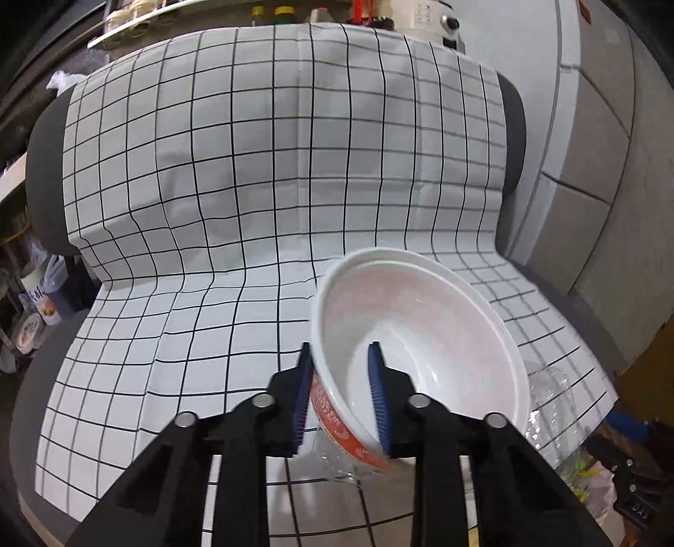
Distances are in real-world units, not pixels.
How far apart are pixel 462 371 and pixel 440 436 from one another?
0.114 m

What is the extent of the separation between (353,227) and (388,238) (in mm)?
57

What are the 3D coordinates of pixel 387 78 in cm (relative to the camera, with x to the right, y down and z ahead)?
(6.2, -27.0, 25.1)

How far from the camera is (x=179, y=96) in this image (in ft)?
0.624

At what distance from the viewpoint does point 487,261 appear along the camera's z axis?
379mm

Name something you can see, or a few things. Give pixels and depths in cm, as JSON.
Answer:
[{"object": "empty orange-and-white noodle bowl", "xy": [421, 337], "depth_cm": 17.2}]

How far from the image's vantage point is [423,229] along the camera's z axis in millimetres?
372

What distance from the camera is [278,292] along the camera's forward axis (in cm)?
30.0

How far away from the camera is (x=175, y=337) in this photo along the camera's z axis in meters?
0.233

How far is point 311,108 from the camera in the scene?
0.246 metres

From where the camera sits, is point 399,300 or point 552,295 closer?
point 399,300

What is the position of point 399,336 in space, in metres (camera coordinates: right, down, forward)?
(0.041, 0.033, 0.171)

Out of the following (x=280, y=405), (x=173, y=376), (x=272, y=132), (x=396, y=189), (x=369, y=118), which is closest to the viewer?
(x=280, y=405)

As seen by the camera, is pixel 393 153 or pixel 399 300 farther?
pixel 393 153

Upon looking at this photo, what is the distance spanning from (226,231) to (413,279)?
24.3cm

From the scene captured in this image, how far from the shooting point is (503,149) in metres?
0.320

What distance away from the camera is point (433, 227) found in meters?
0.373

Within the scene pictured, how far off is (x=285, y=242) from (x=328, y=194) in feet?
0.282
